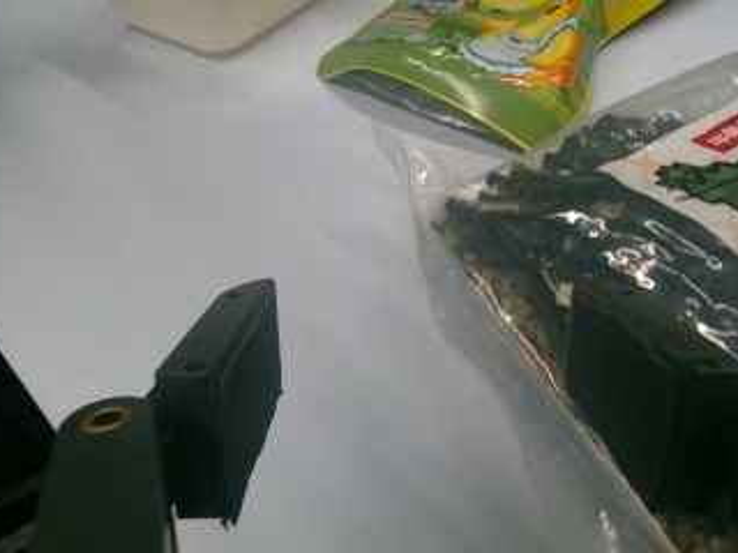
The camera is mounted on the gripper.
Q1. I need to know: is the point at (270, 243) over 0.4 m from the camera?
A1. No

